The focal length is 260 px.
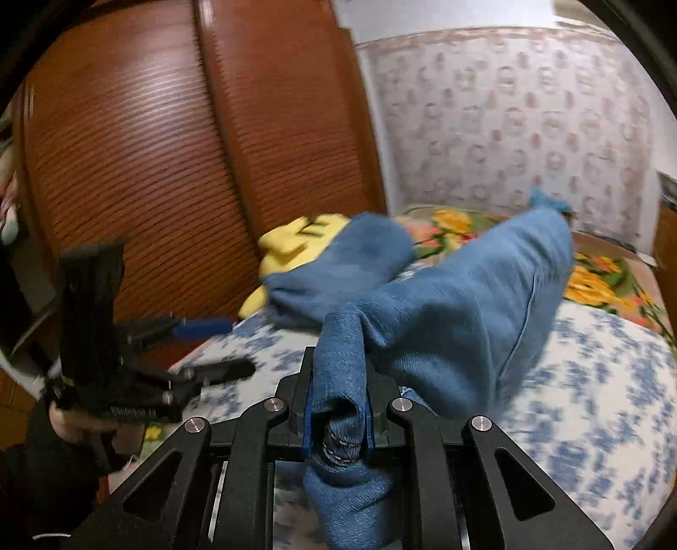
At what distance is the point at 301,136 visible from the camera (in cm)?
91.0

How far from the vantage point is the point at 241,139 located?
0.743m

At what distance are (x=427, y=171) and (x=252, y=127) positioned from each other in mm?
1617

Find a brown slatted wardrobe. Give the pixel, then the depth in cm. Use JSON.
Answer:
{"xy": [148, 161], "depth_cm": 55.8}

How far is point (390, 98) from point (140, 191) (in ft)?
6.689

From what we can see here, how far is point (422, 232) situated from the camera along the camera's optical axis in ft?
3.617

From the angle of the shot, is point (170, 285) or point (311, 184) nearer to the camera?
point (170, 285)

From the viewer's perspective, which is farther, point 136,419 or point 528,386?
point 528,386

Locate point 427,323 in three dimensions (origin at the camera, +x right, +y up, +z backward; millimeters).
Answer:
(47, -16, -123)

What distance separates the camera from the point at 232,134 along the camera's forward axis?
2.338 ft

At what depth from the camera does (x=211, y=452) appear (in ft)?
0.206

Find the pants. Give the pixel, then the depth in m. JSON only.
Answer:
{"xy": [457, 313], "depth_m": 0.124}

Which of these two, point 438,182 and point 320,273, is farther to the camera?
point 438,182

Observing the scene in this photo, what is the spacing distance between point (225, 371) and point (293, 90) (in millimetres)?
1090

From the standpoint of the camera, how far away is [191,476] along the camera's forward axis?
0.159 ft

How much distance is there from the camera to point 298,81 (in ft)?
2.666

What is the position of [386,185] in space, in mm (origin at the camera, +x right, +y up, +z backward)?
(489, 975, -2245)

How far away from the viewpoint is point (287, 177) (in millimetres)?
923

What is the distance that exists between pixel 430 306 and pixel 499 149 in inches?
79.61
